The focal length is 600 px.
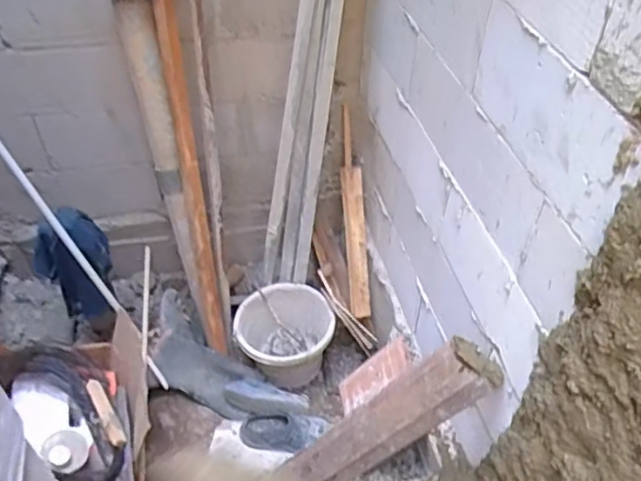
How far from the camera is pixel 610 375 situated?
30.81 inches

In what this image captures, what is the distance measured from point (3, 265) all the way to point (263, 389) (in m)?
0.930

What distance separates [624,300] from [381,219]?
3.504 ft

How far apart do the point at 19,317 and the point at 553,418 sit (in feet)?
5.480

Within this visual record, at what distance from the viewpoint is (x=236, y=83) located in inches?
67.31

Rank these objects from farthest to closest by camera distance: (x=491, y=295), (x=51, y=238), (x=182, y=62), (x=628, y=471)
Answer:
(x=51, y=238), (x=182, y=62), (x=491, y=295), (x=628, y=471)

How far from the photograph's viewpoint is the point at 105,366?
1600mm

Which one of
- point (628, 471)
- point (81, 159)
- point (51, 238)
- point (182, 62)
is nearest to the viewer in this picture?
point (628, 471)

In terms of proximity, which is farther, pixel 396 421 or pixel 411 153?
pixel 411 153

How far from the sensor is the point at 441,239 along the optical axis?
1.352m

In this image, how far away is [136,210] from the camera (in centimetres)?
196.8

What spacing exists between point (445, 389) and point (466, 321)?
168 mm

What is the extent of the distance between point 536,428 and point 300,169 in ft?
3.083

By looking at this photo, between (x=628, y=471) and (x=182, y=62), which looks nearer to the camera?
(x=628, y=471)

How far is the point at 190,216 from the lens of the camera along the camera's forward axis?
161.9 centimetres

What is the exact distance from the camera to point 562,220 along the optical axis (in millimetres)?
876

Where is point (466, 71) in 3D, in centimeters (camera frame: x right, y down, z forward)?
(27.6, -32.0, 111.1)

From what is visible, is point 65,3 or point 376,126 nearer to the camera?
point 65,3

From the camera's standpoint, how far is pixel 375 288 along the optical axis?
1.889 m

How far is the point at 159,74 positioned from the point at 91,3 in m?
0.224

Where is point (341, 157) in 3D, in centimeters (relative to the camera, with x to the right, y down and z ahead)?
(7.0, -26.9, 192.4)

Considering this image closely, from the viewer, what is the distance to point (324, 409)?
5.816 ft

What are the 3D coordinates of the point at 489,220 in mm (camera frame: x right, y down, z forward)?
(320, -39, 1114)
